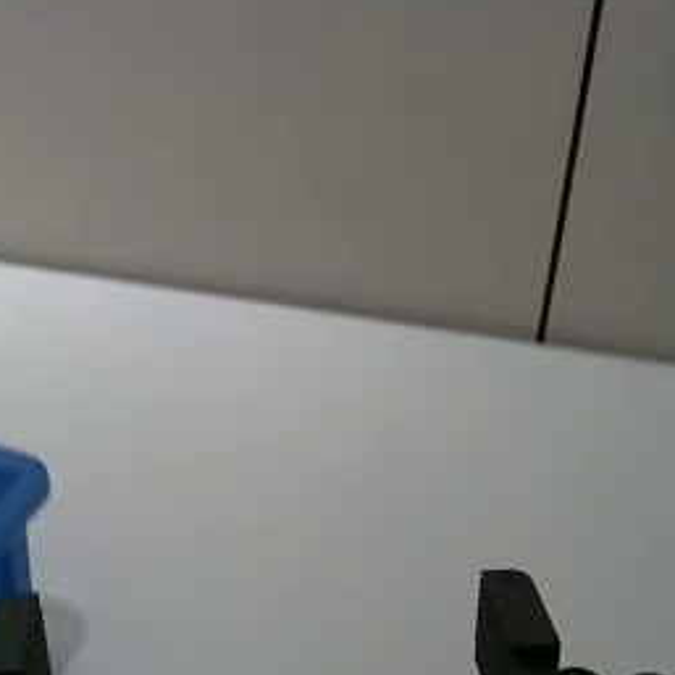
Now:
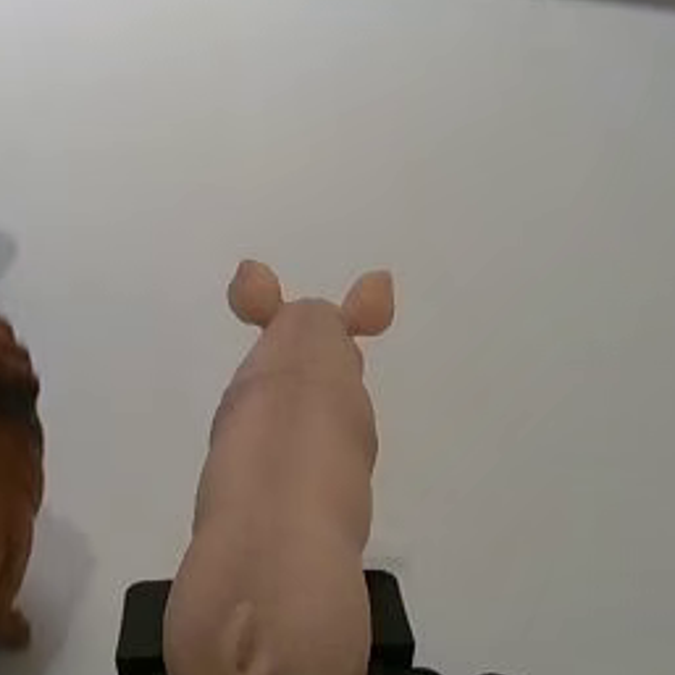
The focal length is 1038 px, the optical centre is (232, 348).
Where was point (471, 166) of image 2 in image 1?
[484, 534]
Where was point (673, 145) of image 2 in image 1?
[665, 509]
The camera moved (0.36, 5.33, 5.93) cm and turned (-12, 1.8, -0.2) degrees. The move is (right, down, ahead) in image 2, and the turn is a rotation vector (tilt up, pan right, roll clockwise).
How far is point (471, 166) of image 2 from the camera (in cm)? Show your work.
Same point in image 1: (484, 534)
Lens distortion: small
With the camera's turn undone = (484, 534) rotated by (12, -1.8, 0.2) degrees = (446, 315)
Disparity in y = 315 − 166 = 149 px
Pixels from centre = 315 − 348 = -33 px
Depth = (focal length × move down − pixels from centre × move ahead) / disparity = (1038 × 5.33 − (-33) × 5.93) / 149 = (5532.54 − (-195.69)) / 149 = 5728.23 / 149 = 38.4 cm
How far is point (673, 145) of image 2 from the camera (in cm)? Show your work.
Same point in image 1: (665, 509)
Lens distortion: small
With the camera's turn undone = (665, 509) rotated by (12, -1.8, 0.2) degrees = (623, 291)
Disparity in y = 291 − 145 = 146 px
Pixels from centre = 291 − 348 = -57 px
Depth = (focal length × move down − pixels from centre × move ahead) / disparity = (1038 × 5.33 − (-57) × 5.93) / 146 = (5532.54 − (-338.01)) / 146 = 5870.55 / 146 = 40.2 cm
